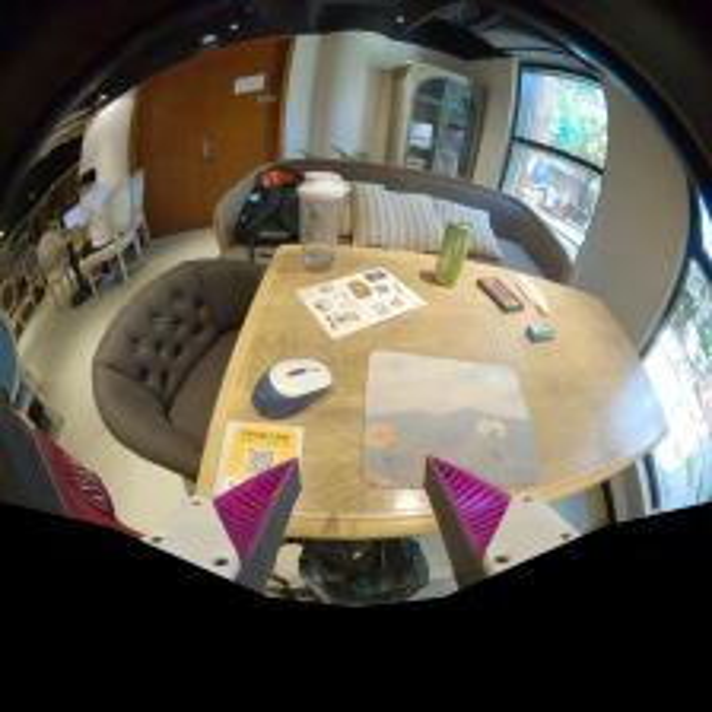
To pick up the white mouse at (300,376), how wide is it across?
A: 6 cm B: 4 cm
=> A
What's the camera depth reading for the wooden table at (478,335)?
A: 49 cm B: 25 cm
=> A
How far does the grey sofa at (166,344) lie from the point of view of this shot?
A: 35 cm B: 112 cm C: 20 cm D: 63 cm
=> D
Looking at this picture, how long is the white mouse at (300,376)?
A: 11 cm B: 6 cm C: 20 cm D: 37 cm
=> A
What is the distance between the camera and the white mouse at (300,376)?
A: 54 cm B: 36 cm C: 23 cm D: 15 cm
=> B
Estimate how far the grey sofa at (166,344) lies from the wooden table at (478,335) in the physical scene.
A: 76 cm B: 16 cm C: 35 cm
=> A
